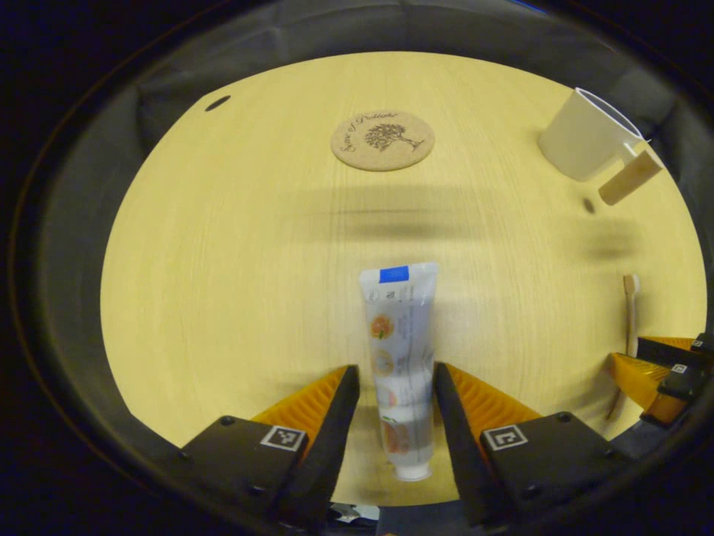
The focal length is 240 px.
the spot at pixel <250, 356> distance from viewpoint ... 15.1 centimetres
farther-by the coaster at <382, 141> vs the spot at pixel <224, 385> ... 3.2 centimetres
depth excess of the spot at pixel <387, 184> over the spot at pixel <520, 284> ... 3.6 centimetres
